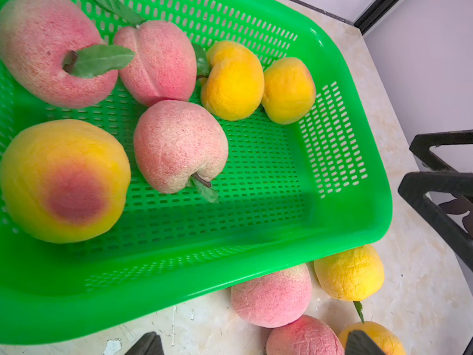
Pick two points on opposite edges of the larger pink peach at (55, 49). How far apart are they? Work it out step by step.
Actual span ~ 6.5 cm
Edge pixels: (17, 81), (91, 21)
Span in pixels = sqrt((91 - 17)**2 + (81 - 21)**2) = 95 px
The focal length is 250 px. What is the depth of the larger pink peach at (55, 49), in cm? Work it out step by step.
Distance from the camera = focal length * actual span / span in pixels = 250 * 6.5 / 95 = 17.1 cm
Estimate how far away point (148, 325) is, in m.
0.212
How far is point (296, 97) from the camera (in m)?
0.308
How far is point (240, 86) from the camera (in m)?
0.261
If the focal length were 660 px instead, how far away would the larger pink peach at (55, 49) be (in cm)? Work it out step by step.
Distance from the camera = focal length * actual span / span in pixels = 660 * 6.5 / 95 = 45.2 cm
